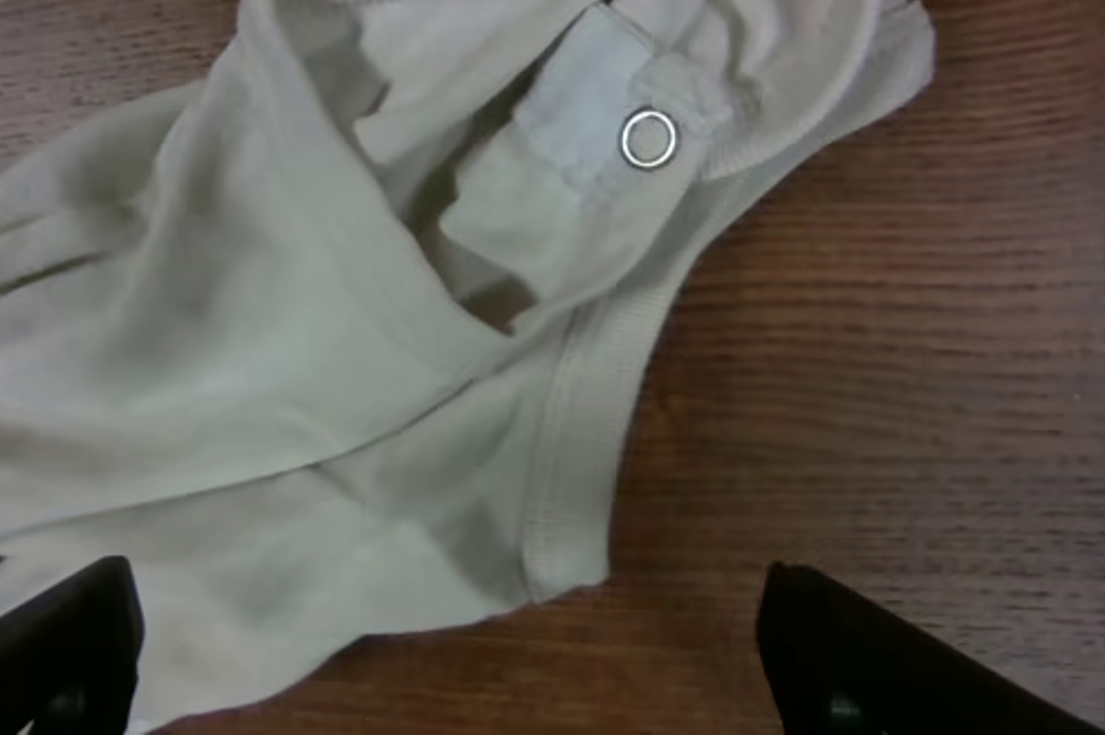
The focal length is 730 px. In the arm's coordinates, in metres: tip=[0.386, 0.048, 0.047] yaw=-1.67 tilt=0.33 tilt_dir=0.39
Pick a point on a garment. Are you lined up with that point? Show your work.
Garment: pixel (245, 357)
Where the gripper would land: (499, 490)
Gap right in the image ≈ -0.054 m
Gap up in the image ≈ 0.021 m
Image right, in the arm's axes = (cos(yaw), sin(yaw)) = (cos(-1.67), sin(-1.67)) = (-0.099, -0.995)
Image up, in the arm's axes = (-sin(yaw), cos(yaw)) = (0.995, -0.099)
Move = gap right · image right + gap up · image up = -0.054 · (-0.099, -0.995) + 0.021 · (0.995, -0.099) = (0.026, 0.052) m
New position = tip + move = (0.386, 0.048) + (0.026, 0.052) = (0.412, 0.100) m
Distance to move = √(0.026² + 0.052²) = 0.058 m
Lined up (within 0.02 m)? 0.058 ≥ 0.02, so no
